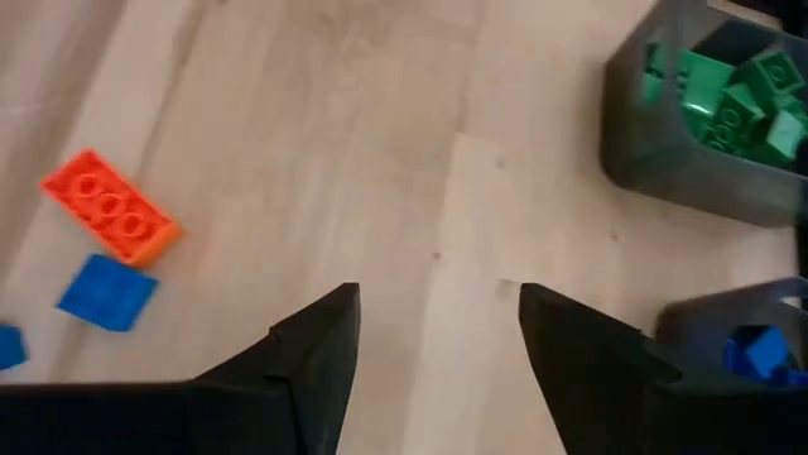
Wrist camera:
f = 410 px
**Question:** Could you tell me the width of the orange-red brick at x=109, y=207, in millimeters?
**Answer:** Approximately 32 mm.

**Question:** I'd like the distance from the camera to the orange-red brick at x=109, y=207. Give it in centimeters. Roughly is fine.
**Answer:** 22 cm from the camera.

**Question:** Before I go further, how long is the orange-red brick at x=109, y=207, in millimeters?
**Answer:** Maybe 68 mm.

